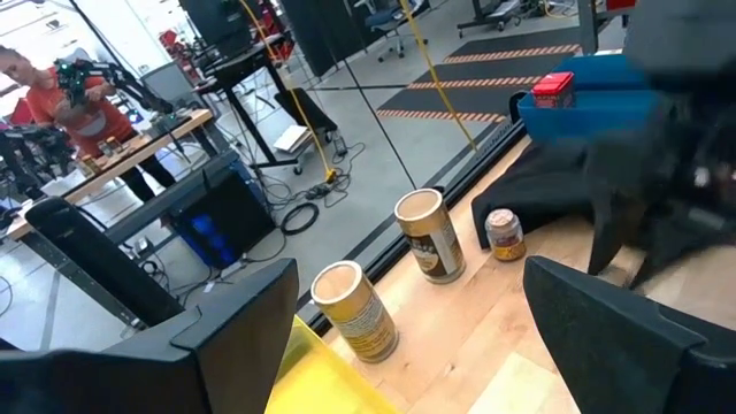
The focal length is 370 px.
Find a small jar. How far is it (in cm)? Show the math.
Pixel: (504, 230)
Opposite edges: (497, 209), (513, 260)
Apparent size = √((513 − 497)² + (260 − 209)²) = 53 px
Physical size ≈ 6.5 cm
Distance from the camera = focal length × physical size ÷ apparent size = 370 × 6.5 ÷ 53 = 45.4 cm
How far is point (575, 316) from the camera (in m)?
0.083
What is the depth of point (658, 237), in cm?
25.8
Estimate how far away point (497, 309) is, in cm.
41.7
